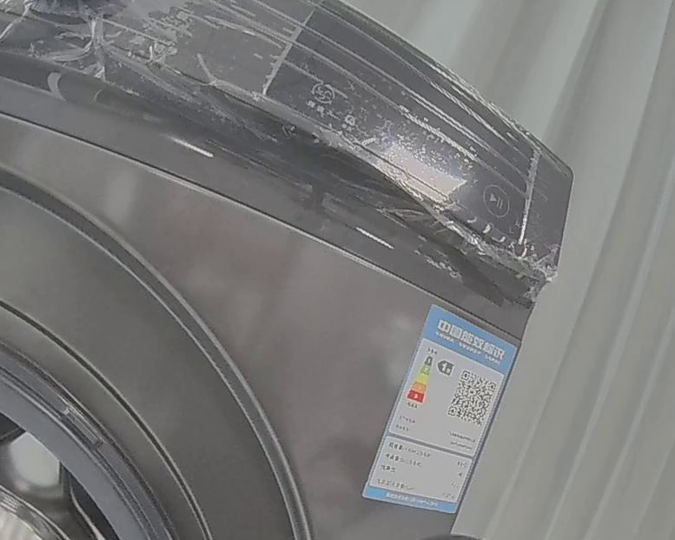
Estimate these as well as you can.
which nearer pixel (589, 109) vs pixel (325, 248) = Pixel (325, 248)
pixel (530, 79) depth from viewpoint = 0.816 m
depth of pixel (201, 51) = 0.202 m
farthest of pixel (663, 195) and pixel (383, 290) = Pixel (663, 195)
pixel (159, 128) camera depth = 0.198 m
estimated 3D distance, pixel (383, 290) to pixel (201, 51) = 0.138 m
real distance pixel (663, 195) to pixel (589, 109) = 0.277 m
